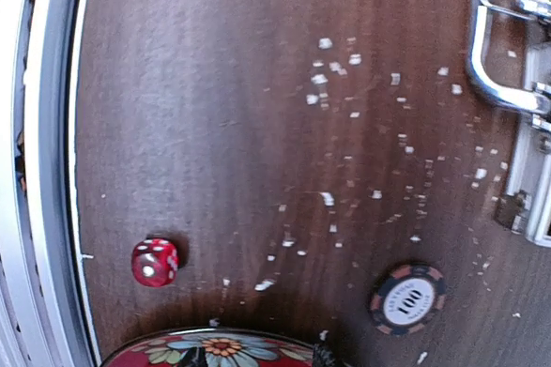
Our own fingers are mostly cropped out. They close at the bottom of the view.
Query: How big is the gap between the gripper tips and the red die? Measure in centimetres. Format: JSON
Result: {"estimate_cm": 5.7}
